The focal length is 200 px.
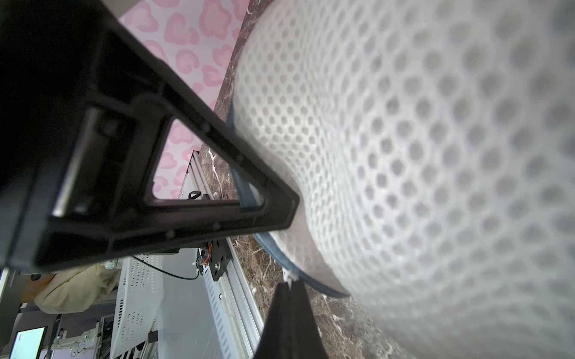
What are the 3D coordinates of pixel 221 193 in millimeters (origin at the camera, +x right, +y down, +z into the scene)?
(-146, 28, 460)

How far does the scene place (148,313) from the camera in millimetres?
656

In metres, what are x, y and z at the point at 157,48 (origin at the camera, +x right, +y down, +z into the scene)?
(-0.323, -0.310, 0.507)

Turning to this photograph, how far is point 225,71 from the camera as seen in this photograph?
60.0cm

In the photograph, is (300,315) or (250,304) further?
(250,304)

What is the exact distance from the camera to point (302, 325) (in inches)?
2.69

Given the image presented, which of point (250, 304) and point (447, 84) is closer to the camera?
point (447, 84)

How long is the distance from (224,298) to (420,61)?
1.370ft

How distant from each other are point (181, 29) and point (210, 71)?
0.109 m

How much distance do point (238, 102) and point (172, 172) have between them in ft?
2.228

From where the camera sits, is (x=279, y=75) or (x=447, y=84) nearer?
(x=447, y=84)

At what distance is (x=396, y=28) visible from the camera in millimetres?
45

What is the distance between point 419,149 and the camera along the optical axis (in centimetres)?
4.5

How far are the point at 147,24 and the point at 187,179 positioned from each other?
39.2 centimetres

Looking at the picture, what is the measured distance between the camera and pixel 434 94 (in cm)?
4.3

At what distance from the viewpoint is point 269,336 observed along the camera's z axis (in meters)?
0.066

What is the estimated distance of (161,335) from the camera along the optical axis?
61.4 cm

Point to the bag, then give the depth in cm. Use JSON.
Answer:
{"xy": [435, 155], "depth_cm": 4.4}
